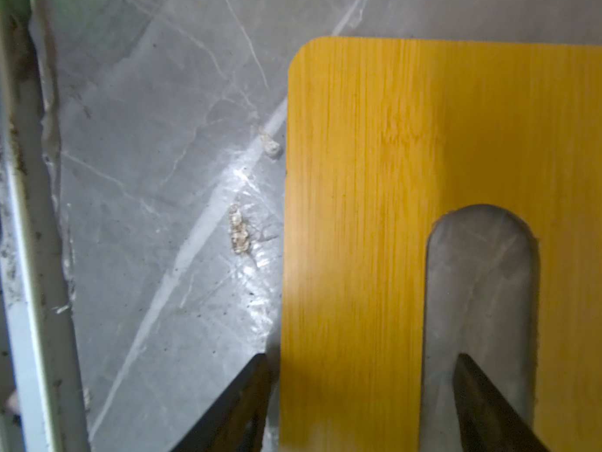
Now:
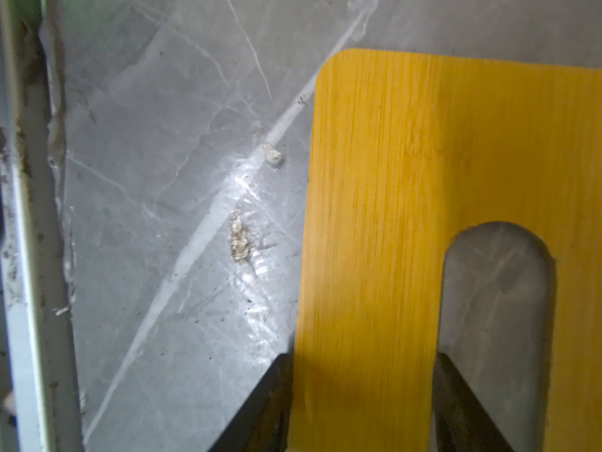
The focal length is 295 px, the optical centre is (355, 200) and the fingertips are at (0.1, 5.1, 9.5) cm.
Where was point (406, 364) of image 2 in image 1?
[393, 353]
